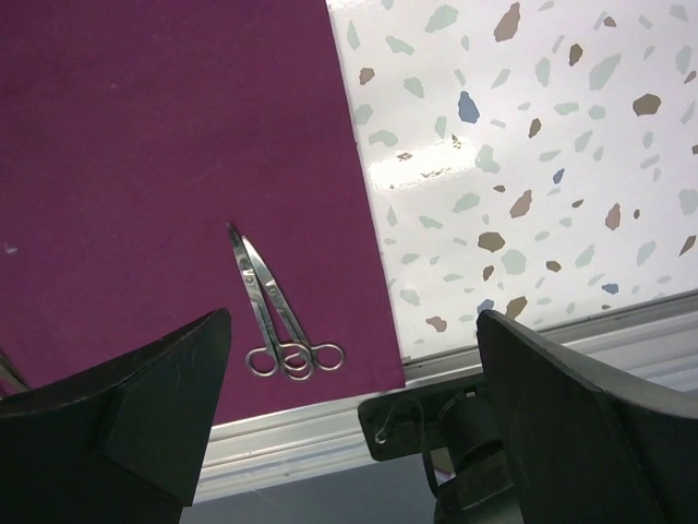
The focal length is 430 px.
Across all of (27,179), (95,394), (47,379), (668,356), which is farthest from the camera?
(668,356)

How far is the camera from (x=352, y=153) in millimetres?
286

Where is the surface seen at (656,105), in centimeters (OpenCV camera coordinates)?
(20.2, -11.1, 28.8)

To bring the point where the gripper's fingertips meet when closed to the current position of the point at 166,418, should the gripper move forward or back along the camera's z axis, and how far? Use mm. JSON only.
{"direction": "back", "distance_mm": 50}

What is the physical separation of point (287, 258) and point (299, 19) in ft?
0.507

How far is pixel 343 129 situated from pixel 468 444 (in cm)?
25.1

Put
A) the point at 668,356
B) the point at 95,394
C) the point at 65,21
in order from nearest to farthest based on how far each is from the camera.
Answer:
the point at 95,394 < the point at 65,21 < the point at 668,356

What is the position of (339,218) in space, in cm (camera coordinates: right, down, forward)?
(-1.3, -3.5, 30.6)

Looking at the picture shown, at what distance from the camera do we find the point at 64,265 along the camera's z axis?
30.6 cm

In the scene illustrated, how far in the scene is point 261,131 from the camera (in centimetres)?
27.6

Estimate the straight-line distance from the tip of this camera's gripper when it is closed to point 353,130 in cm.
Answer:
17.1

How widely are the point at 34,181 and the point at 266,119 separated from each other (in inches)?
6.28

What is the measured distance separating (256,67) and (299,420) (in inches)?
11.43

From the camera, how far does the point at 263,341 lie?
0.345m

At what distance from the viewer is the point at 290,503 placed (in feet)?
1.414

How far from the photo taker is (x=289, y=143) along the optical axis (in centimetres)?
28.1

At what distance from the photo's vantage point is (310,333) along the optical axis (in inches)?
13.59

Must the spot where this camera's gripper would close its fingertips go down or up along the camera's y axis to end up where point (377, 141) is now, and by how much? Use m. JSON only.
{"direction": "up", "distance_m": 0.103}

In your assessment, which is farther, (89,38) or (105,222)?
(105,222)

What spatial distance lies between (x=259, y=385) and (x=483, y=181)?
0.244 meters

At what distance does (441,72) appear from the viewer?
0.270 meters

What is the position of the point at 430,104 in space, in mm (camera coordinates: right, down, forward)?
(47, -107, 278)

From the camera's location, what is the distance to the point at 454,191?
1.000ft

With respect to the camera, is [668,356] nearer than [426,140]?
No

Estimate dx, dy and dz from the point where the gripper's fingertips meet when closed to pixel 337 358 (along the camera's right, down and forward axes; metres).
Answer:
(-0.015, 0.057, 0.208)

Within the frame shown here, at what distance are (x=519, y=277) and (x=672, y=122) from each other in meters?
0.148

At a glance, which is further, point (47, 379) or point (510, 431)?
point (47, 379)
